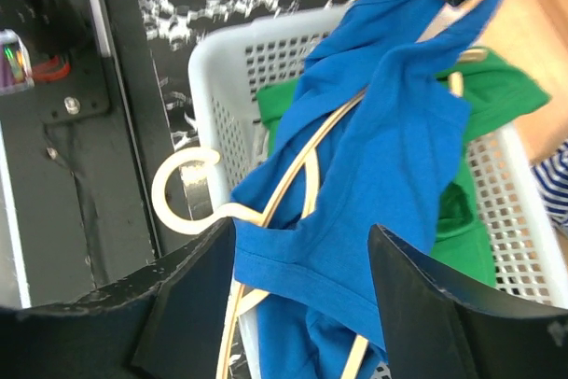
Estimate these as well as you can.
Query: Would the plain blue garment at pixel [390, 157] be right of centre in a horizontally flipped copy of this image?
Result: no
Query: Of the two upright gridlines in a rule-of-thirds overlay, which one, right or left, is more distant from the green garment at pixel [500, 93]?
Result: left
Query: To set a sponge in the same half of the image as the part of the green garment at pixel [500, 93], should the robot put it in the left or right half?
Result: right
Query: Would the horizontal pixel coordinate of the centre be larger than that of the plain blue garment at pixel [390, 157]?
Result: no
